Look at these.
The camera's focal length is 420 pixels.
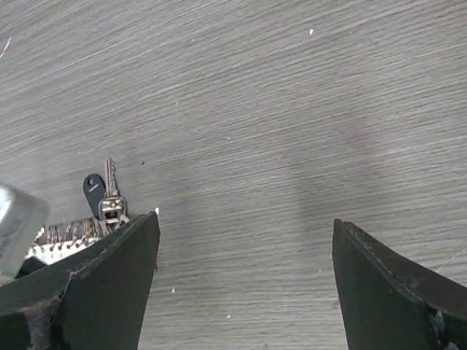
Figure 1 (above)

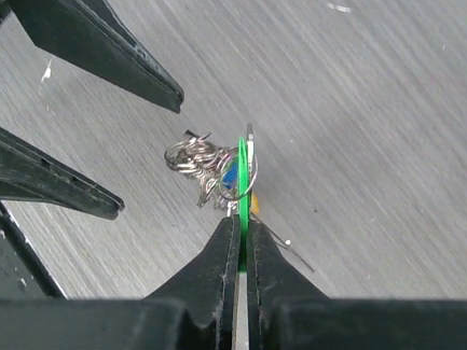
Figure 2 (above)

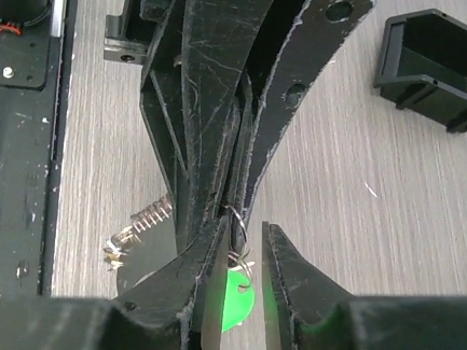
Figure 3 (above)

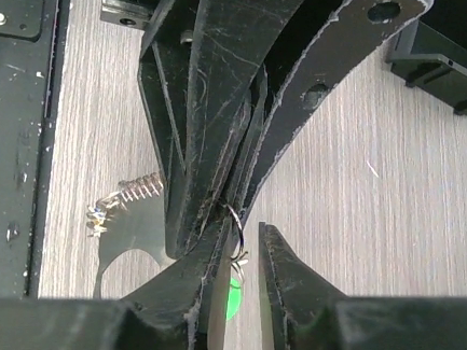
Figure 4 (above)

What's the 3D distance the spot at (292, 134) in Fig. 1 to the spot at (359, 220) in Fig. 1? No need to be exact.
Roughly 3 inches.

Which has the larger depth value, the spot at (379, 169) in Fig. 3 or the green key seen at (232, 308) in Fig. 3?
That would be the spot at (379, 169) in Fig. 3.

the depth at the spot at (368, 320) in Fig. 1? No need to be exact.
Somewhere near 4 inches.

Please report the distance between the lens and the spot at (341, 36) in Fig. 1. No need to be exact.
11 inches.

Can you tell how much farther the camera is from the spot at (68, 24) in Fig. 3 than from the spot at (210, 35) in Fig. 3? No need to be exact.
The gap is 15 inches.

